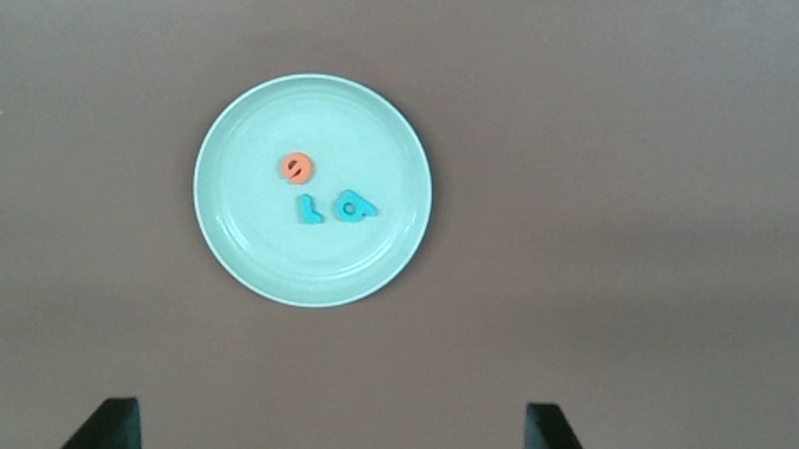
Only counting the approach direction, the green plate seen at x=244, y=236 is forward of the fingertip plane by 40.5 cm.
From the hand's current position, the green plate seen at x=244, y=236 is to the left.
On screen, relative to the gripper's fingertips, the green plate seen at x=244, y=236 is higher.
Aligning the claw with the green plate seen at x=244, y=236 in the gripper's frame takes 10.5 cm to the left and 3.7 cm down.
